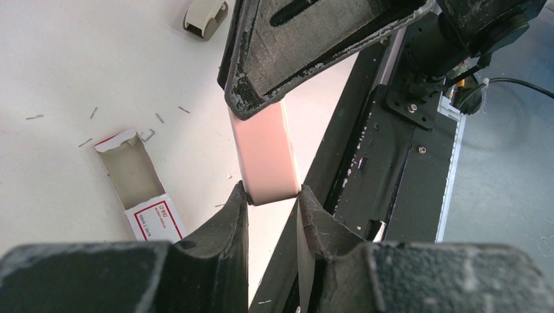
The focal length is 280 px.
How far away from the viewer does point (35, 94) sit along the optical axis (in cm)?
25.5

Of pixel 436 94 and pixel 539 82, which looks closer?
pixel 436 94

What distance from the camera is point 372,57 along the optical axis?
379mm

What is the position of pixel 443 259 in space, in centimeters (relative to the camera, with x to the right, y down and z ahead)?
(1.9, 1.2, 3.2)

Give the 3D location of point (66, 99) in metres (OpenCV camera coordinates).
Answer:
(-0.199, -0.056, 0.260)

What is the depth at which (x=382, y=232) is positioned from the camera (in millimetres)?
294

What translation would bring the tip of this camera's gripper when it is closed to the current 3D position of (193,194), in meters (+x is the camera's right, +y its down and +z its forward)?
(-0.078, 0.016, 0.113)

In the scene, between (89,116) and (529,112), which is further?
(529,112)

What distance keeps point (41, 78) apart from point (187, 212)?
186mm

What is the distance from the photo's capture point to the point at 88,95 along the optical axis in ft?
0.874

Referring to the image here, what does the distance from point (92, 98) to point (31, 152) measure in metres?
0.069

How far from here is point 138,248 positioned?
33mm

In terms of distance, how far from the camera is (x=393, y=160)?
0.326m

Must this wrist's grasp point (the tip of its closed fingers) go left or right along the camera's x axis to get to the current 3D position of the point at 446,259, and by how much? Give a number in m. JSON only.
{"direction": "right", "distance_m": 0.021}

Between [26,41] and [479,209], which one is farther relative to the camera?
[479,209]

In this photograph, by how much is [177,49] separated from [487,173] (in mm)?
406

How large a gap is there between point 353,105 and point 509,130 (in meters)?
0.240

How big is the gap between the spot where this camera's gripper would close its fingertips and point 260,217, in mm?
130

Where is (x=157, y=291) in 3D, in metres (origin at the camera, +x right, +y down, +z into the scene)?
(-0.016, 0.017, 0.036)

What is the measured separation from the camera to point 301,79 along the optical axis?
0.110 m

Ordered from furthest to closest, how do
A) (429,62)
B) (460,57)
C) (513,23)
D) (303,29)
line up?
1. (429,62)
2. (460,57)
3. (513,23)
4. (303,29)

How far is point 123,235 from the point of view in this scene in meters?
0.238

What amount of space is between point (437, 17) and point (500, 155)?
20.2 centimetres

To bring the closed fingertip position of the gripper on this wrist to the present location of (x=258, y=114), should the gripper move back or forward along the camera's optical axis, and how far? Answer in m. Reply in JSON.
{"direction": "back", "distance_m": 0.035}

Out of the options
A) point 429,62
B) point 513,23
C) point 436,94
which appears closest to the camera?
point 513,23

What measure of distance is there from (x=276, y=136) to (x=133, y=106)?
214 millimetres

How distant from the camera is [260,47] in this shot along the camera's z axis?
10.3 centimetres
